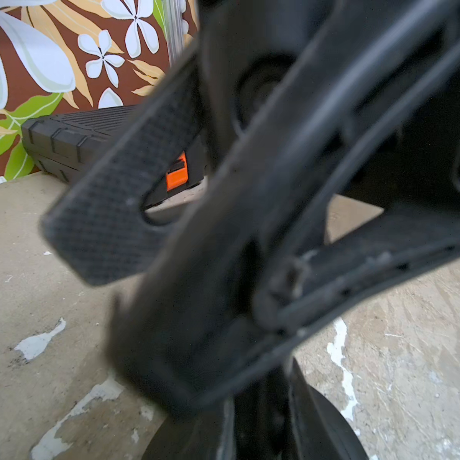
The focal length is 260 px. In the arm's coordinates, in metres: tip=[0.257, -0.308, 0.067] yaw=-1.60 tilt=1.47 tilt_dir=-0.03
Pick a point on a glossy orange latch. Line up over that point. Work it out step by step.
Glossy orange latch: pixel (176, 178)
Going straight down, the gripper lands at: (260, 455)
Error right in the picture ≈ -0.114 m
Error up in the picture ≈ 0.277 m
Picture right, in the arm's axes = (cos(yaw), sin(yaw)) = (cos(-1.60), sin(-1.60)) = (-0.029, -1.000)
Picture up, in the arm's axes = (-sin(yaw), cos(yaw)) = (1.000, -0.029)
Move = error right × picture right + error up × picture up = -0.114 × (-0.029, -1.000) + 0.277 × (1.000, -0.029) = (0.280, 0.106) m
Goal = tip + move = (0.257, -0.308) + (0.280, 0.106) = (0.537, -0.202) m
Distance to move = √(0.280² + 0.106²) = 0.299 m
Lined up to begin with (within 0.02 m)? 0.299 ≥ 0.02, so no
